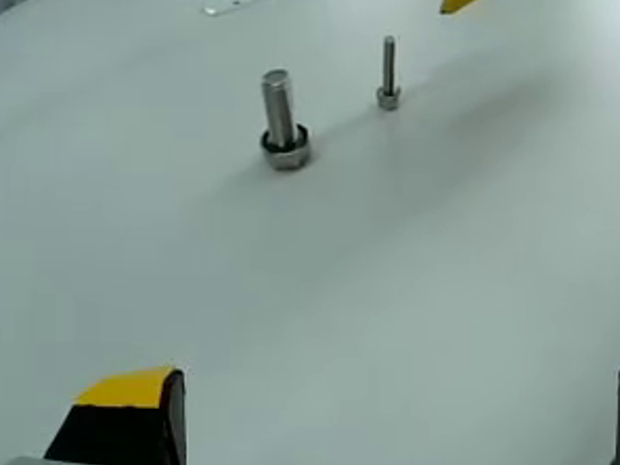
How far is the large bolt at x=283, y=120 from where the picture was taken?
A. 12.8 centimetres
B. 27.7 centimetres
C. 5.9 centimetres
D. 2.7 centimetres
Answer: B. 27.7 centimetres
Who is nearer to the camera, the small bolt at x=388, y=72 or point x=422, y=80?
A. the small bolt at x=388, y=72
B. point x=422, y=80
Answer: A. the small bolt at x=388, y=72
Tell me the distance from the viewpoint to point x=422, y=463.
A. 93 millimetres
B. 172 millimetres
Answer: B. 172 millimetres
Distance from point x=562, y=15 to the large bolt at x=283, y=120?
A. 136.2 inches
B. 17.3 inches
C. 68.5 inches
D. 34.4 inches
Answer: B. 17.3 inches
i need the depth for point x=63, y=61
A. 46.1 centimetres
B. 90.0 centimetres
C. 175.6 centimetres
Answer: A. 46.1 centimetres
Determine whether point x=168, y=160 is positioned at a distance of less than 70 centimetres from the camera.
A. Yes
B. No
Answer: A. Yes
